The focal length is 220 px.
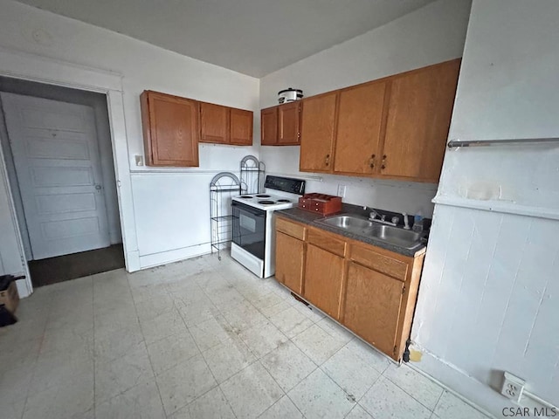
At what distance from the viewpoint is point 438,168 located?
146cm

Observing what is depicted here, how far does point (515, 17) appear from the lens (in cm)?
107

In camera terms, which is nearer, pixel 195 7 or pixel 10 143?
pixel 195 7

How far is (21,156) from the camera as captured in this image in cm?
279

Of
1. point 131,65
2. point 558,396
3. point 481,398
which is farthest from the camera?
point 131,65

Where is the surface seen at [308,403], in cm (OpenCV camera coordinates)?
(18, 117, 134)

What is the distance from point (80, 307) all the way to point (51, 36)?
8.16ft

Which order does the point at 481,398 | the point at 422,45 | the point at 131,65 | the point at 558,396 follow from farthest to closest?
the point at 131,65, the point at 422,45, the point at 481,398, the point at 558,396

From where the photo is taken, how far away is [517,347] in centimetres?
120

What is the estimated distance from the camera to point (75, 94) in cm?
303

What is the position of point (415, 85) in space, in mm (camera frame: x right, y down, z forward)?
(930, -852, 1531)

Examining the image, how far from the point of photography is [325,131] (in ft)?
7.01

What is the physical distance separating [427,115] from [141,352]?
103 inches

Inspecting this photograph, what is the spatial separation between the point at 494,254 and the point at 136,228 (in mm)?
3282

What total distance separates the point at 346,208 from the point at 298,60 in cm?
189

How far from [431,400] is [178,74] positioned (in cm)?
379

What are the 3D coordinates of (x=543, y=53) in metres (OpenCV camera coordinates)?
(1.21, -0.71, 1.02)

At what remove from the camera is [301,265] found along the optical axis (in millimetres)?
2168

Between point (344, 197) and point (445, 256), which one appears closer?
point (445, 256)

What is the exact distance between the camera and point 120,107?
2410 mm

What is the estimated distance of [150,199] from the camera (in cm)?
276

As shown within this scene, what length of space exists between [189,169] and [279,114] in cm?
139
